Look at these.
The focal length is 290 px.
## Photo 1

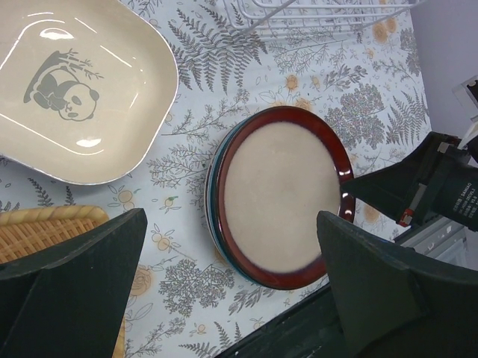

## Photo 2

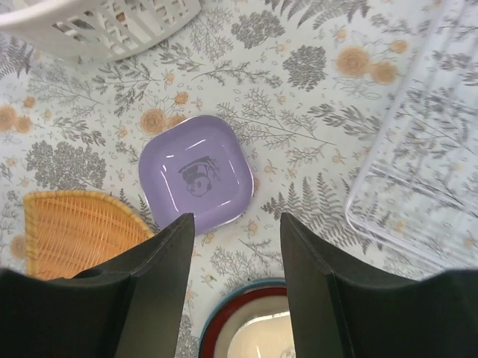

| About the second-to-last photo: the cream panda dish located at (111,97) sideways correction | 10.5 cm left |
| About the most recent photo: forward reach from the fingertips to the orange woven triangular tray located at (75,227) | 14.8 cm |
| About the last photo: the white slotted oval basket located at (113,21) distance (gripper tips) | 32.9 cm |
